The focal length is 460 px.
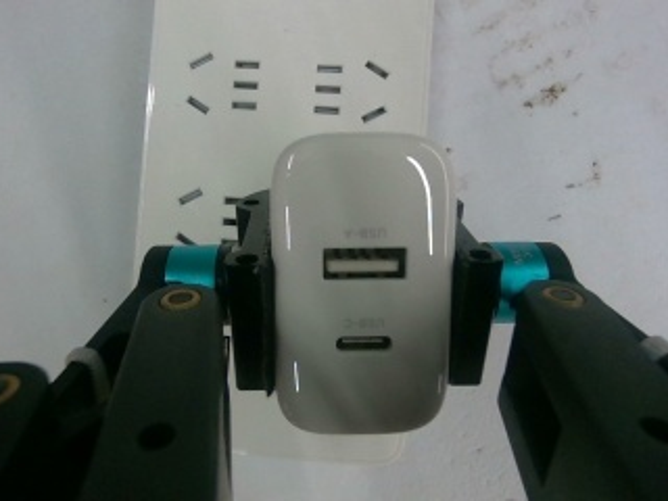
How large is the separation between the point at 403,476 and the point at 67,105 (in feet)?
0.612

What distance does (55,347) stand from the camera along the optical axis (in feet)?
0.540

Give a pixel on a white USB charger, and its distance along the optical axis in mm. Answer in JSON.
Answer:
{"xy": [360, 287], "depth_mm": 88}

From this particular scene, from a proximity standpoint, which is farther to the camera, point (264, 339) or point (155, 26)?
point (155, 26)

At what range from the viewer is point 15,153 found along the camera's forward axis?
165 millimetres

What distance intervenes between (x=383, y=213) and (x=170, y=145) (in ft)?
0.267

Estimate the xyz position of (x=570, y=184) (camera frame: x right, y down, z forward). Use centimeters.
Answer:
(8.5, -2.4, 16.8)

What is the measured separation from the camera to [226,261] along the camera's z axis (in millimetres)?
84

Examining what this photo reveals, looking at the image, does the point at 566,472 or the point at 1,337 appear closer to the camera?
the point at 566,472

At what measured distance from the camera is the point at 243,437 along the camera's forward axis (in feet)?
0.446

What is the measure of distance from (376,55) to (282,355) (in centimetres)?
9.5

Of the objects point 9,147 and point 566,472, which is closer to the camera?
point 566,472

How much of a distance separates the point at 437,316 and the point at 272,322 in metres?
0.032

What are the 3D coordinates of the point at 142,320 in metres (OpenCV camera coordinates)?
(-0.030, 0.011, 0.069)

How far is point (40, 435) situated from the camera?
0.171ft

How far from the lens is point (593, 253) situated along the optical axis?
168 mm

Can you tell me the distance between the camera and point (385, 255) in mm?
88

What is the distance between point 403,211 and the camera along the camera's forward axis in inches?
3.44
